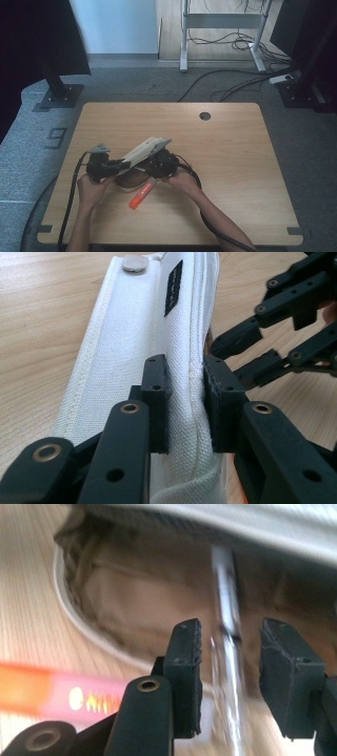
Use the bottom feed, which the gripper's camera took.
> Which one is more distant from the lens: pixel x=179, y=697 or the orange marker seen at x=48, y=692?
The orange marker seen at x=48, y=692
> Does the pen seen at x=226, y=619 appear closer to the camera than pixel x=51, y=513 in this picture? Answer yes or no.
Yes
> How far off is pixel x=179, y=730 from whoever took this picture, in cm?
Roughly 8.0 cm
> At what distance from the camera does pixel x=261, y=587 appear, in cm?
Roughly 14.2 cm
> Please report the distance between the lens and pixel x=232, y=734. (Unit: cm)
Roughly 12.7 cm
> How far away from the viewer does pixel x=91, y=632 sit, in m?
Roughly 0.148 m
